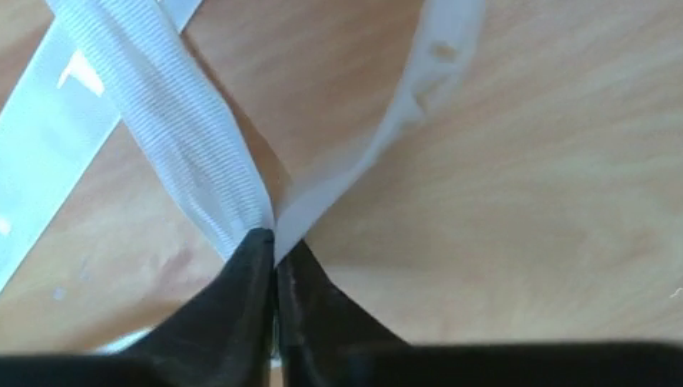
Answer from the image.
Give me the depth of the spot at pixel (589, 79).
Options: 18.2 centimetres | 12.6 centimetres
12.6 centimetres
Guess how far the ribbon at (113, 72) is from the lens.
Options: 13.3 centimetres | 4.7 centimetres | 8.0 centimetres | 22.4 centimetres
13.3 centimetres
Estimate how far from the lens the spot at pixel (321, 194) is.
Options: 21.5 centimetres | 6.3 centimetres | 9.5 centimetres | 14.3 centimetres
14.3 centimetres
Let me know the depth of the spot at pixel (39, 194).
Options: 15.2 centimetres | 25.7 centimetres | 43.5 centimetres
15.2 centimetres
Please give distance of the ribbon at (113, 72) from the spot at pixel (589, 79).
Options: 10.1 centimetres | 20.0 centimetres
10.1 centimetres
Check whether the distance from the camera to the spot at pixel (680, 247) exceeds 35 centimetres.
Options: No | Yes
No
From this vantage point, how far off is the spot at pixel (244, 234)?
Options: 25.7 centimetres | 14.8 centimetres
14.8 centimetres
